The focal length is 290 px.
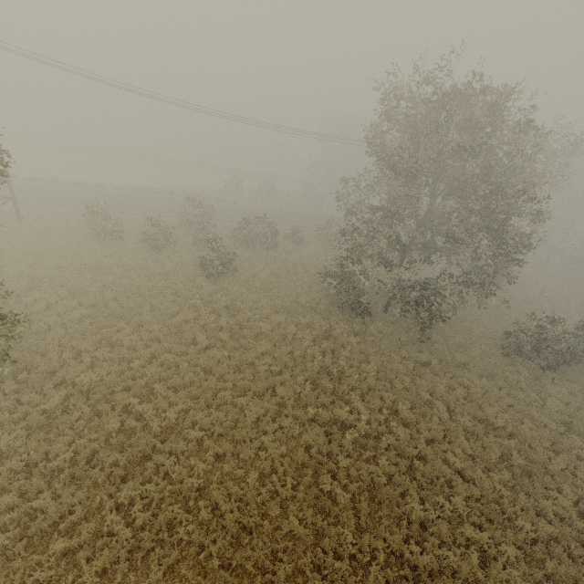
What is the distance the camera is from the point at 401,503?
403 inches

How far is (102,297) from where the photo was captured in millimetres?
16797

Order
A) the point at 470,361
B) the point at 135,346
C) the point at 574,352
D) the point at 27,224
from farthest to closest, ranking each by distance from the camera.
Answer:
1. the point at 27,224
2. the point at 574,352
3. the point at 470,361
4. the point at 135,346

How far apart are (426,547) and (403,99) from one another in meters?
18.5

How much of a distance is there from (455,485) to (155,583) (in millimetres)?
10214

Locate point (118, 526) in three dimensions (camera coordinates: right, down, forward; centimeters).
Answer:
(-493, 663, 827)

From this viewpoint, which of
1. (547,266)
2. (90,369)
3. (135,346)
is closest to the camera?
(90,369)

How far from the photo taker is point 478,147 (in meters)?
13.9

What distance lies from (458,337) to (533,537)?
1229cm

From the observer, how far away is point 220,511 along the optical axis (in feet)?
30.1

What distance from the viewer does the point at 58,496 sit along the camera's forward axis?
874 cm

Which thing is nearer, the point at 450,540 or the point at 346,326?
the point at 450,540

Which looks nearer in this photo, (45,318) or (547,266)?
(45,318)

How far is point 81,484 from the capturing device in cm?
909

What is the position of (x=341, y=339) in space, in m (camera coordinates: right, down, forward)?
(2.95, 2.85, 17.34)

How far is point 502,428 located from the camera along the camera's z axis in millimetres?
14133
